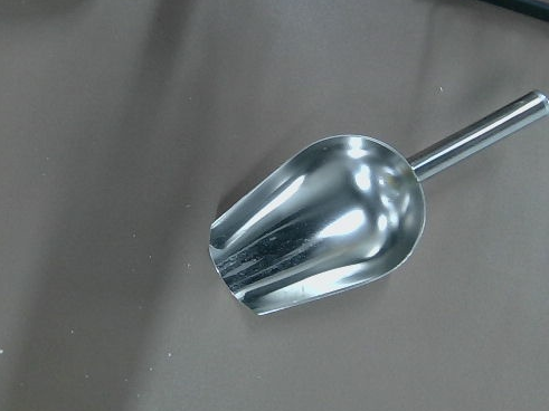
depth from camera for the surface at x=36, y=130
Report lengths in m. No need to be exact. 0.36 meters.
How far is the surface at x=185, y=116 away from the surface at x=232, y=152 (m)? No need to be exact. 0.04 meters.
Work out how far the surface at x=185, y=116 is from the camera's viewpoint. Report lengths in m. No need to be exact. 0.37 meters.
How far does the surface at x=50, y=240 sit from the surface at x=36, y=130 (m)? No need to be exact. 0.08 meters.
